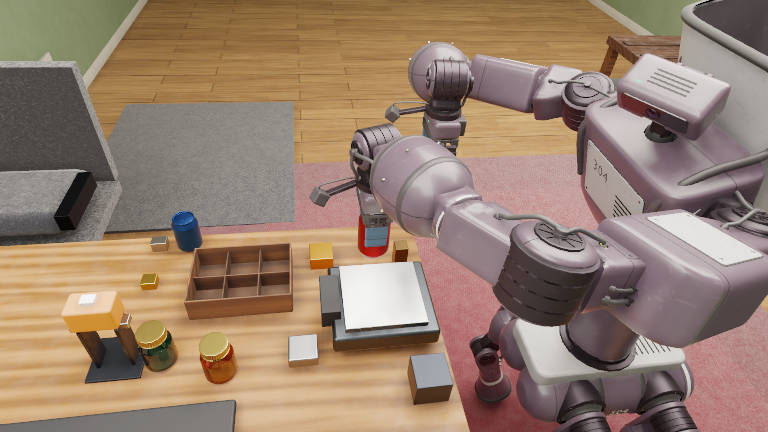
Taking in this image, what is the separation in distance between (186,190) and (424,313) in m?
1.954

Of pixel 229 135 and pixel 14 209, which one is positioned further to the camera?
pixel 229 135

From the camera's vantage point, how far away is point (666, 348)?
1.261 meters

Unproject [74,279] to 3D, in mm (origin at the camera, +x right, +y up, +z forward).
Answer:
(-709, -145, 1083)

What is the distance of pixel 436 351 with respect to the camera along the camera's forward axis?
1.000 m

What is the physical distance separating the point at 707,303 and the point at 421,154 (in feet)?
1.187

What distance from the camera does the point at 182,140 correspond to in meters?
2.880

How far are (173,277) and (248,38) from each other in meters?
3.614

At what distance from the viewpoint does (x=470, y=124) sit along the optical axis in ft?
10.815

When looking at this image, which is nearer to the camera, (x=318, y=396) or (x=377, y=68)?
(x=318, y=396)

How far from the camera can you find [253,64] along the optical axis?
3.807 metres

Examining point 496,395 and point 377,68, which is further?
point 377,68

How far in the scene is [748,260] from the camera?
544 millimetres

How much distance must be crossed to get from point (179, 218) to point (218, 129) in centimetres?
203.4

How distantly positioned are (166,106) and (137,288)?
8.050 ft

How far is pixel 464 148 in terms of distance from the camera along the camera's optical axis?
305.7 cm

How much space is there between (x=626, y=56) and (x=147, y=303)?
10.991 feet

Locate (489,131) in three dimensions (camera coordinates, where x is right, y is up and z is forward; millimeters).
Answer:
(723, 579, 3240)

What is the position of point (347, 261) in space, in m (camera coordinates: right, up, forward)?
(-0.091, -0.113, 1.179)

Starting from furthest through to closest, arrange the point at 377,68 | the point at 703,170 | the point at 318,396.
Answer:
the point at 377,68 > the point at 318,396 > the point at 703,170

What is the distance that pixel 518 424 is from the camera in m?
1.671

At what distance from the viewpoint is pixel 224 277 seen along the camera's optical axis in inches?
41.49

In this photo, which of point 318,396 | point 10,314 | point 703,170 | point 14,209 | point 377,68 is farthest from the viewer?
point 377,68
